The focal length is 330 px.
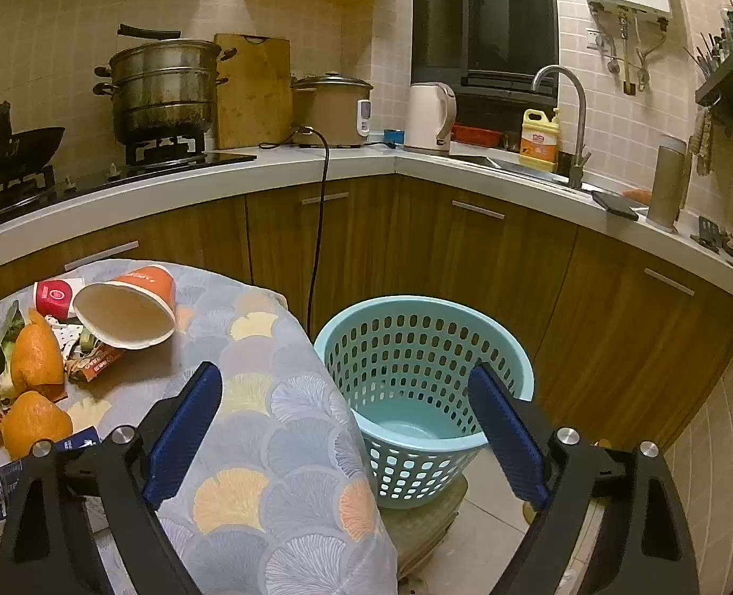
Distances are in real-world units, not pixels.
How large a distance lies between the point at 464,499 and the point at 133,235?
3.360 feet

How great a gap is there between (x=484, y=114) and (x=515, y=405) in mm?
1431

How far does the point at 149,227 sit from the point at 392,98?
48.04 inches

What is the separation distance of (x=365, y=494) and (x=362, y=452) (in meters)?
0.04

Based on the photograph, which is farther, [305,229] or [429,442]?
[305,229]

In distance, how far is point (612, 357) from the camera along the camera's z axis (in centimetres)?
60.4

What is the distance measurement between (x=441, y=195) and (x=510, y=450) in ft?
2.62

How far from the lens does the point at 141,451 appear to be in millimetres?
62

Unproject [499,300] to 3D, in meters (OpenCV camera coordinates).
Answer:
(0.339, 0.011, 0.790)

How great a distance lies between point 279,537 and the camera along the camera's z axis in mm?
151

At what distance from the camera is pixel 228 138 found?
0.96m

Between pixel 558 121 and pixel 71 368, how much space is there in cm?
137.5

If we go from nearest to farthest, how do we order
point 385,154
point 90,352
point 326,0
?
1. point 90,352
2. point 385,154
3. point 326,0

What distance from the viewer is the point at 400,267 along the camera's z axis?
98.9 centimetres

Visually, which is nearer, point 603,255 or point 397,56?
point 603,255

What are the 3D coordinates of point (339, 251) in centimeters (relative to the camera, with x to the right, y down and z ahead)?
(-7.0, -12.0, 84.7)

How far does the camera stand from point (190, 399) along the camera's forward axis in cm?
8.6

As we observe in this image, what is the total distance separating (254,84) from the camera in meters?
0.95

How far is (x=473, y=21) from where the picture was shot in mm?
1011

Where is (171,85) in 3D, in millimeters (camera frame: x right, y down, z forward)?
(-432, -472, 524)

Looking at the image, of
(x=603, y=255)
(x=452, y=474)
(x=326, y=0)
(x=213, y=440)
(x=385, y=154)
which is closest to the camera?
(x=213, y=440)

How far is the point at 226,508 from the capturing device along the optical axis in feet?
0.53

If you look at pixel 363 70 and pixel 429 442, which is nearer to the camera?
pixel 429 442
